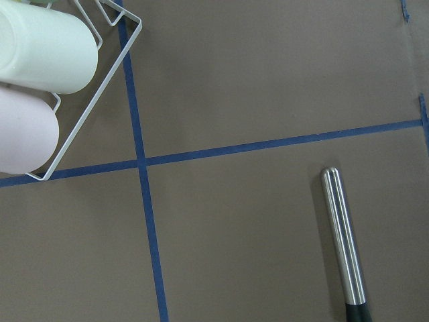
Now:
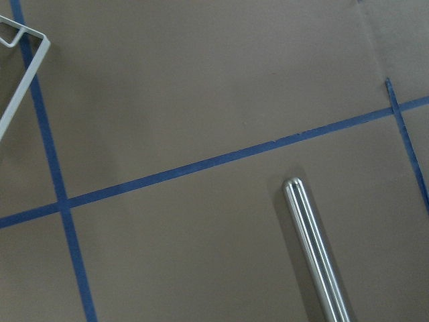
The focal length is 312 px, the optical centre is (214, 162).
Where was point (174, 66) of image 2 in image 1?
[243, 59]
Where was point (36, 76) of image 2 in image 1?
[128, 53]
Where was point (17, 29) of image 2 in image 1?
[118, 11]
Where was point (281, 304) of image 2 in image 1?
[306, 271]
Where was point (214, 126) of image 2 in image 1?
[269, 114]
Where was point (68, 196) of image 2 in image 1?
[146, 156]
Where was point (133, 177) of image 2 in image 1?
[199, 148]
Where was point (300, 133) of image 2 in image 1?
[341, 131]
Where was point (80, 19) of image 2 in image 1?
[170, 10]
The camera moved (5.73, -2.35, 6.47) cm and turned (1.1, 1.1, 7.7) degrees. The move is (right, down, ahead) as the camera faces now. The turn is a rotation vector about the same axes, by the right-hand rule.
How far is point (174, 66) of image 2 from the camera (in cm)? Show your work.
In image 1: (243, 59)
Lens distortion: small
Corrected for the turn = (243, 59) rotated by (-1.1, -1.1, -7.7) degrees = (223, 63)
Shift in x = 223 - 174 = 49 px
Pixels from centre = 223 - 214 = 9 px
Depth = (focal length * move right - pixels from centre * move ahead) / shift = (312 * 5.73 - 9 * 6.47) / 49 = (1787.76 - 58.23) / 49 = 1729.53 / 49 = 35.3 cm
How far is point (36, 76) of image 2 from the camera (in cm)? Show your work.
In image 1: (128, 53)
Lens distortion: small
Corrected for the turn = (128, 53) rotated by (-1.1, -1.1, -7.7) degrees = (109, 72)
Shift in x = 109 - 36 = 73 px
Pixels from centre = 109 - 214 = -105 px
Depth = (focal length * move right - pixels from centre * move ahead) / shift = (312 * 5.73 - (-105) * 6.47) / 73 = (1787.76 - (-679.35)) / 73 = 2467.11 / 73 = 33.8 cm
